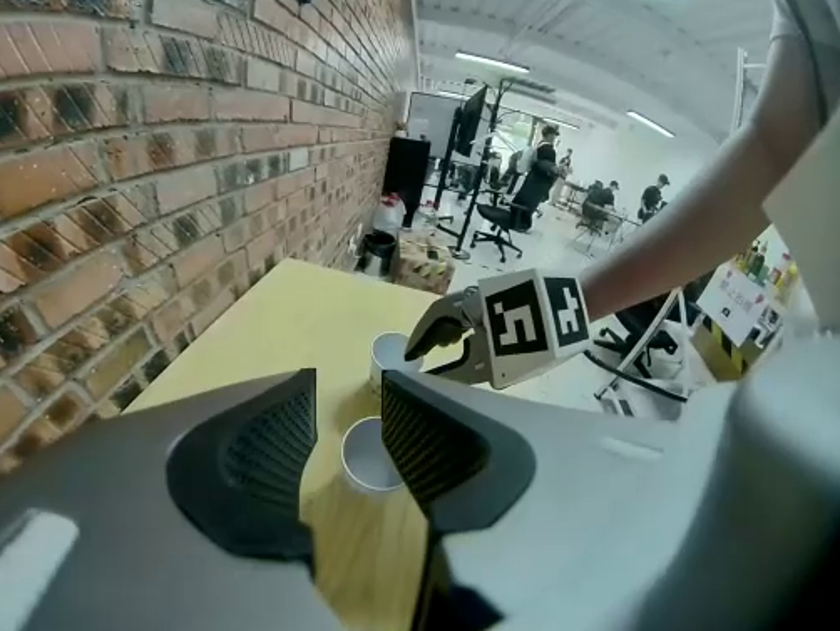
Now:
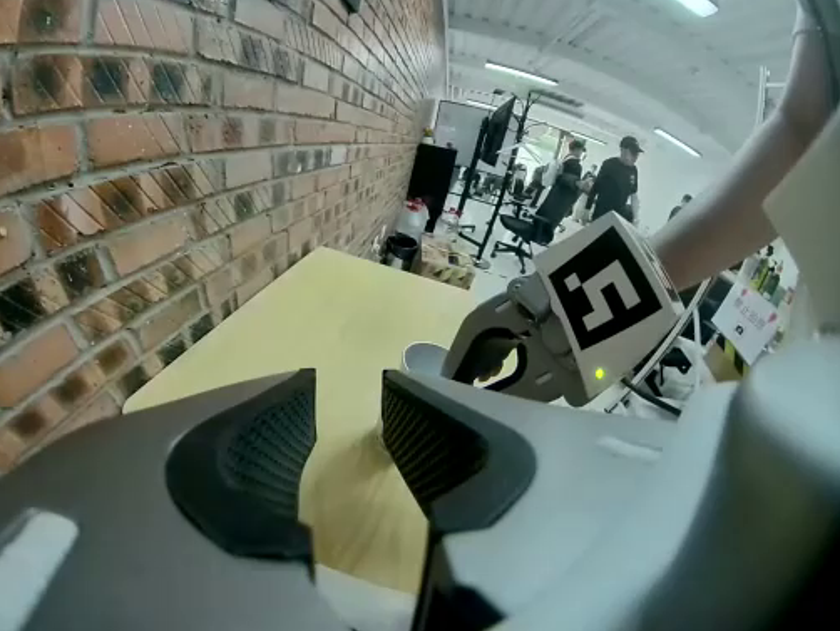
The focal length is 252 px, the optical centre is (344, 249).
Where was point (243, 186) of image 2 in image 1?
[182, 209]
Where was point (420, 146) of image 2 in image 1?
[393, 140]
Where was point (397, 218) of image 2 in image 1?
[373, 215]
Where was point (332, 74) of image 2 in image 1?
[283, 71]
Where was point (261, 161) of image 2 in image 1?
[203, 178]
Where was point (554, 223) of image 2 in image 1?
[531, 209]
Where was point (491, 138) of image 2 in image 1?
[464, 128]
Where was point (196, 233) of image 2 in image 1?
[131, 269]
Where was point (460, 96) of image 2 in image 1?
[433, 87]
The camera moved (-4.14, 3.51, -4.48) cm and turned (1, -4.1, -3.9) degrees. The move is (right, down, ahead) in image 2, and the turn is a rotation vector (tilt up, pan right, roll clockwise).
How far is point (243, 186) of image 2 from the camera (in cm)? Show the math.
Same point in image 1: (182, 209)
Lens distortion: too large to triangulate
Depth: about 39.4 cm
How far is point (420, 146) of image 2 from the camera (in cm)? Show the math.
Same point in image 1: (393, 140)
Lens distortion: small
With the camera's turn undone = (393, 140) rotated by (-1, 4.1, 3.9) degrees = (419, 148)
Disparity in y = 148 - 146 = 2 px, too small to triangulate
Depth: about 246.3 cm
